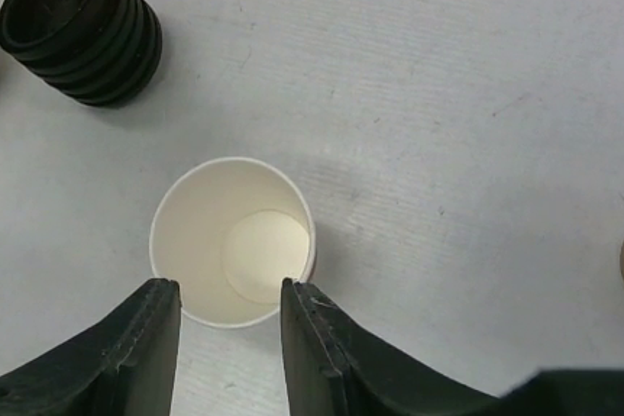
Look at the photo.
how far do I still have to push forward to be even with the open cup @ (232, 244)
about 14.1 centimeters
